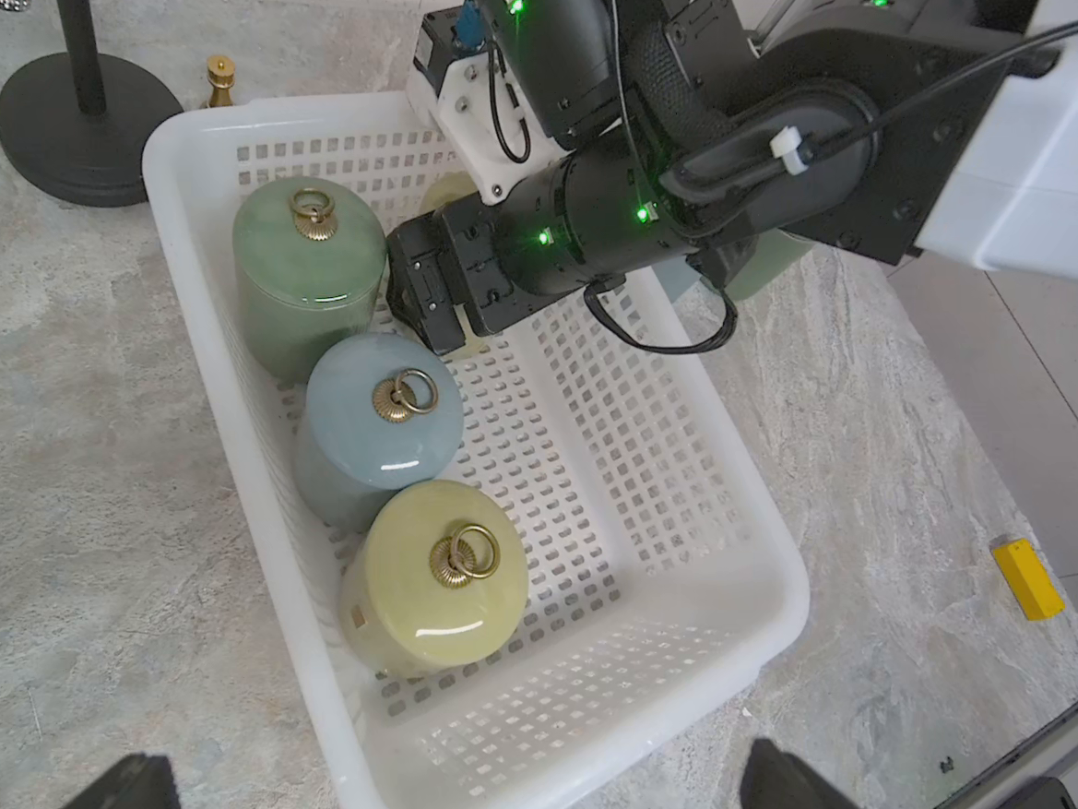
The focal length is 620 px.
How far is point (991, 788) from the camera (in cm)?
43.7
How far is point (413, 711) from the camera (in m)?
0.336
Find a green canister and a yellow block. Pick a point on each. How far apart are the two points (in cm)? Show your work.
Green canister: pixel (306, 236), depth ≈ 32.6 cm
Yellow block: pixel (1019, 566), depth ≈ 52.1 cm
Offset across the image ≈ 58.9 cm
Depth offset = 52.1 - 32.6 = 19.5 cm
Straight-line distance = sqrt(offset across the image^2 + depth offset^2) = sqrt(58.9^2 + 19.5^2) = 62.0 cm
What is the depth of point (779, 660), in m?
0.431
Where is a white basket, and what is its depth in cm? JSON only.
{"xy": [601, 444], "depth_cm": 42.2}
